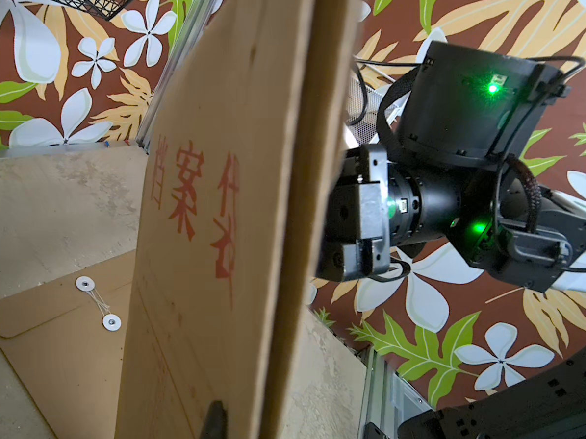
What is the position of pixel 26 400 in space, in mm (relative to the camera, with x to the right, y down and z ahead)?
(-262, 168, 277)

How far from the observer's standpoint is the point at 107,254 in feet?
1.524

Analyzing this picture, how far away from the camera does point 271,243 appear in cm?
6.1

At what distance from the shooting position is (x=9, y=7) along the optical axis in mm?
391

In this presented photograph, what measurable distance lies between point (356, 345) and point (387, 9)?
0.641m

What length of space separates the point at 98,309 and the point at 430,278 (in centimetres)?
60.9

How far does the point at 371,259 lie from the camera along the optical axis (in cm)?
17.9

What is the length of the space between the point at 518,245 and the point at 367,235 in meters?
0.117

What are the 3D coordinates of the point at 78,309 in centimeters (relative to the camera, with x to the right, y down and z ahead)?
(-27.2, 10.7, 37.3)

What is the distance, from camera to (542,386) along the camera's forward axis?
40.8 centimetres

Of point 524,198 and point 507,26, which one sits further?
point 507,26

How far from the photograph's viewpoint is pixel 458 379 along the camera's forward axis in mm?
742

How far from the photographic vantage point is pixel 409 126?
0.764 ft

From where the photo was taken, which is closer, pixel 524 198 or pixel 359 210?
pixel 359 210

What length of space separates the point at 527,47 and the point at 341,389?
59.8 centimetres

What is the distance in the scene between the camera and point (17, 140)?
1.686ft

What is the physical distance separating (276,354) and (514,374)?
2.649 ft

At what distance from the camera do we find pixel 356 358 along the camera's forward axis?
2.350 ft

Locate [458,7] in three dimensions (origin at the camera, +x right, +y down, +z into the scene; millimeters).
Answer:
(255, -317, 601)

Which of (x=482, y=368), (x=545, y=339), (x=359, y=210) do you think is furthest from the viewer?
(x=482, y=368)

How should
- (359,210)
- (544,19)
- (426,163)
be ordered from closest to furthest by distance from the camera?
(359,210)
(426,163)
(544,19)

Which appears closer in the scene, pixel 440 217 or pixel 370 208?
pixel 370 208

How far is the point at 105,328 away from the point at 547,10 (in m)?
0.758
